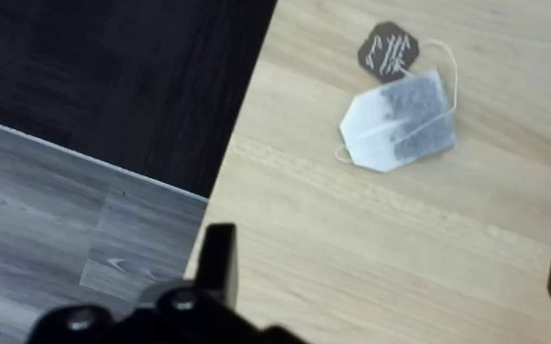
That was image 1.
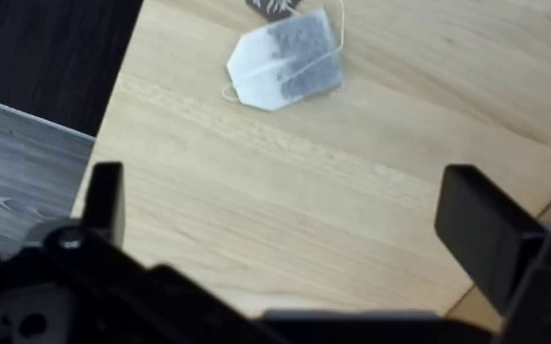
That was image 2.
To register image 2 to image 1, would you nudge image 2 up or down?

down

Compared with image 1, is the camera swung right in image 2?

yes

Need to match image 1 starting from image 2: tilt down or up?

up

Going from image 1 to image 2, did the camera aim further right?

yes

